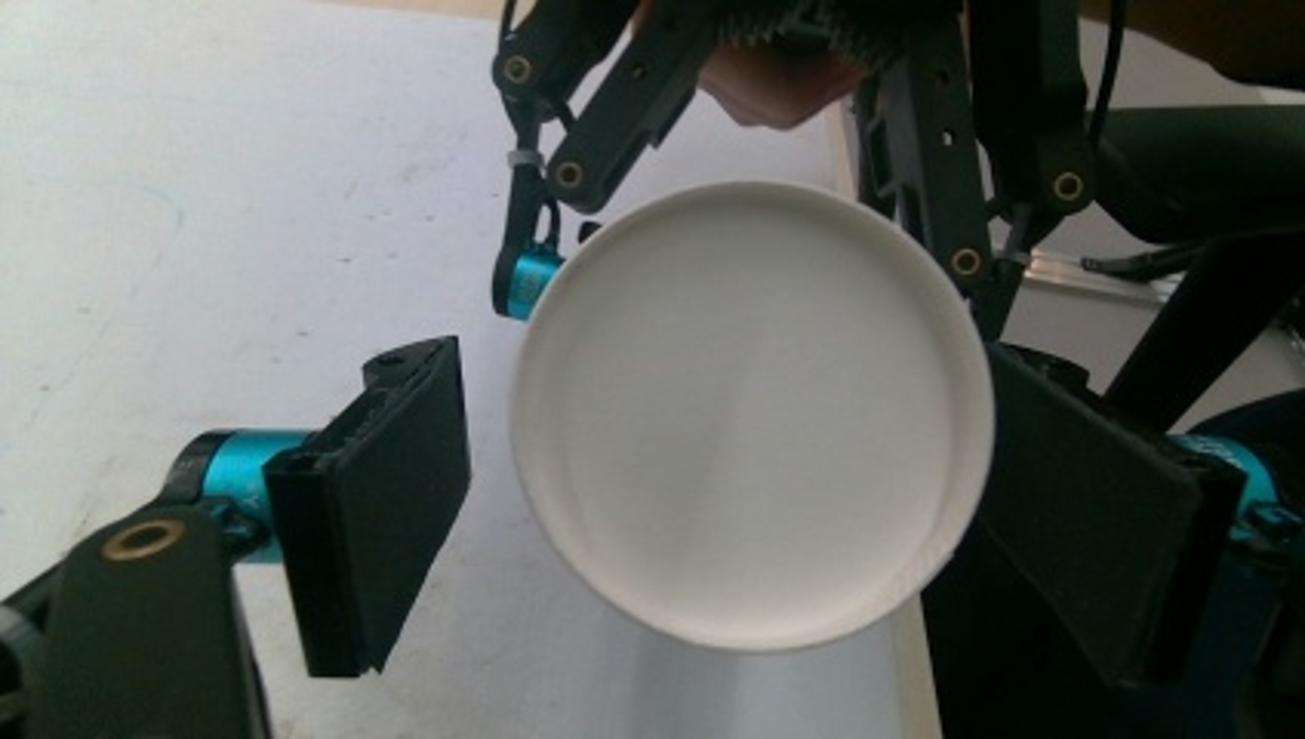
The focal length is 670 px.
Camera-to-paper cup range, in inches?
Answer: approximately 3.3 in
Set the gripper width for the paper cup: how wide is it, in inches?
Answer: approximately 2.3 in
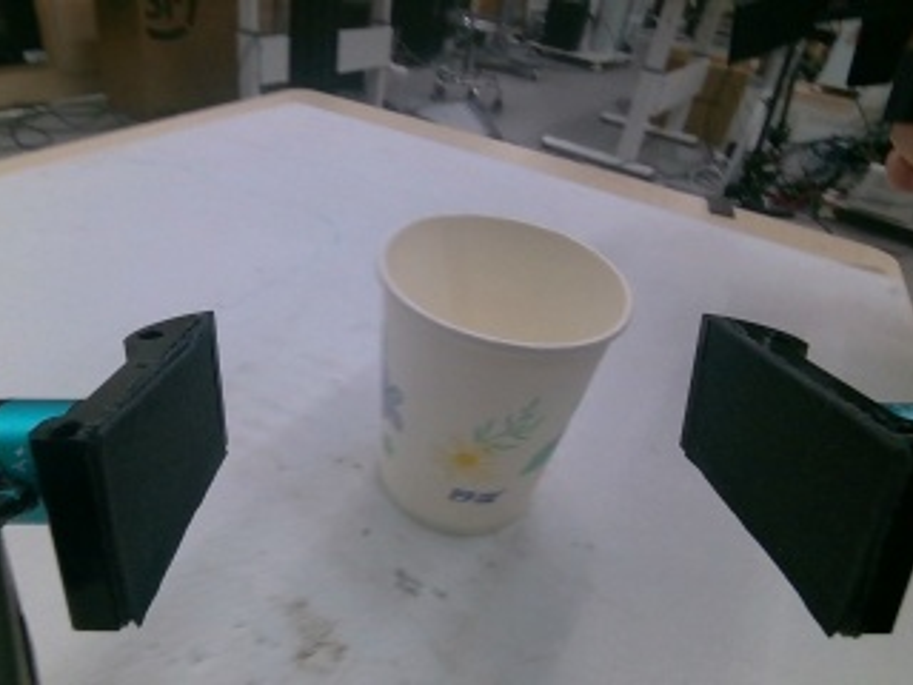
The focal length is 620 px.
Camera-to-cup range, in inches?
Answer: approximately 8.0 in
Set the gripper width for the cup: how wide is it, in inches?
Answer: approximately 2.2 in
